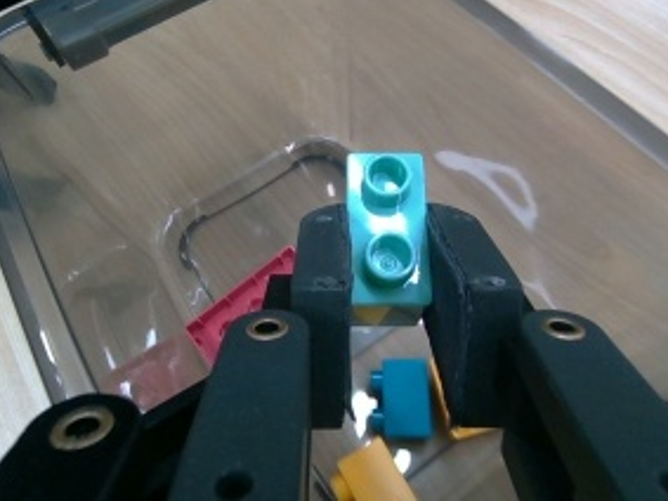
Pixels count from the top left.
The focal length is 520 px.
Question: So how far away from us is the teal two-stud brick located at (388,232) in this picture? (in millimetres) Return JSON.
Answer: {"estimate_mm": 96}

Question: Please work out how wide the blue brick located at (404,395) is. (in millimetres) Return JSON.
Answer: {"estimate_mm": 22}

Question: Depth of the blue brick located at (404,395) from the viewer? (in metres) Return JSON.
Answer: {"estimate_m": 0.213}

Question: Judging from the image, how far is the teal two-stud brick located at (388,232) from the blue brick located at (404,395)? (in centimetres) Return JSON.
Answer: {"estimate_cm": 13.9}

